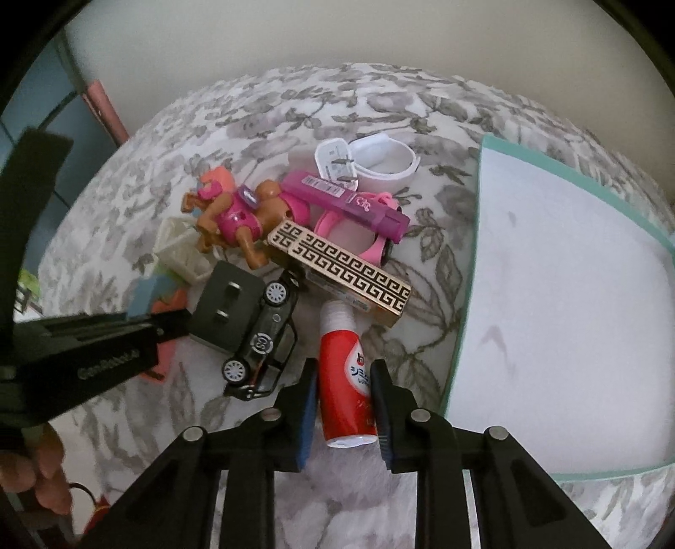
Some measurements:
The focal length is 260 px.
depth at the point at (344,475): 11.2 cm
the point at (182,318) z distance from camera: 14.7 cm
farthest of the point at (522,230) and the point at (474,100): The point at (474,100)
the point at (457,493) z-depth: 4.3 cm
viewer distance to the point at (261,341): 11.7 cm
